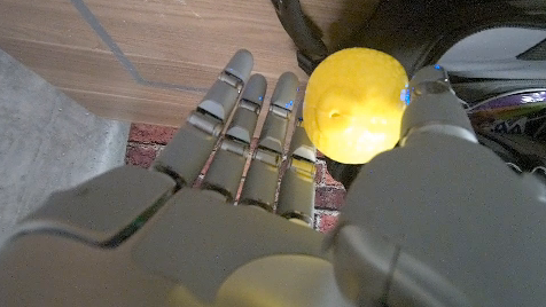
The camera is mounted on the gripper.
the point at <524, 68> vs the point at <41, 2>, which is further away
the point at <41, 2>

Where along the depth axis is the point at <10, 72>, counting from the camera (cm)?
47.3cm

which is nearer, the point at <408, 33> or the point at <32, 115>
the point at <408, 33>

Give the depth of the point at <137, 60> relative to the camera. (Unit: cm)
44.1cm

